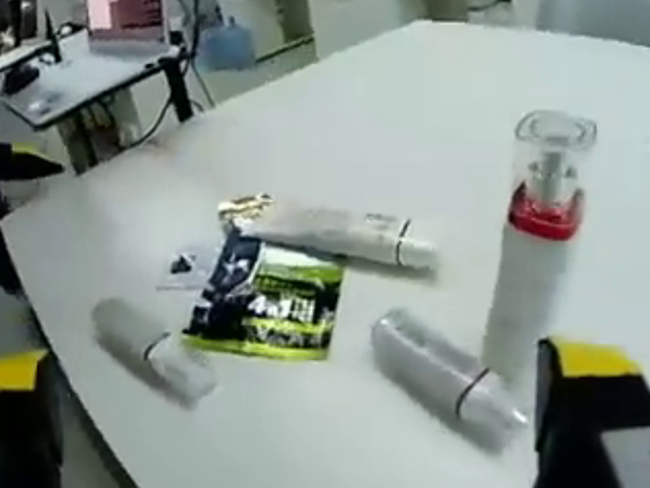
<question>Tell me the distance from the viewpoint to the surface at (48, 200).
(A) 35 inches
(B) 21 inches
(C) 56 inches
(D) 13 inches</question>
<answer>B</answer>
<question>What's the depth to the surface at (258, 3)?
(A) 131 inches
(B) 84 inches</question>
<answer>A</answer>
<question>Quick one: the surface at (270, 441) or the surface at (492, 79), which is farther out from the camera?
(A) the surface at (270, 441)
(B) the surface at (492, 79)</question>
<answer>B</answer>
<question>Which lies at a shorter distance from the camera: the surface at (204, 371) or the surface at (476, 178)?
(A) the surface at (476, 178)
(B) the surface at (204, 371)</question>
<answer>B</answer>
